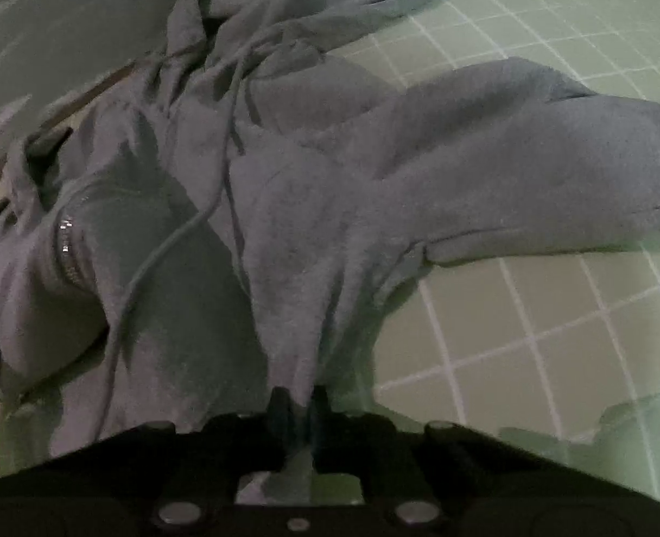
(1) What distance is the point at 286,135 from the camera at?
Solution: 215mm
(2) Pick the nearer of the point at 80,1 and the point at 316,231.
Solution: the point at 316,231
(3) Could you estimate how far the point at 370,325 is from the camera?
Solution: 160mm
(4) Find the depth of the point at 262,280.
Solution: 155mm
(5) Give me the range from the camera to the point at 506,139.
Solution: 162mm
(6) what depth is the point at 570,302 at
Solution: 145mm
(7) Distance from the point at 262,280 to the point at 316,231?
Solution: 30mm
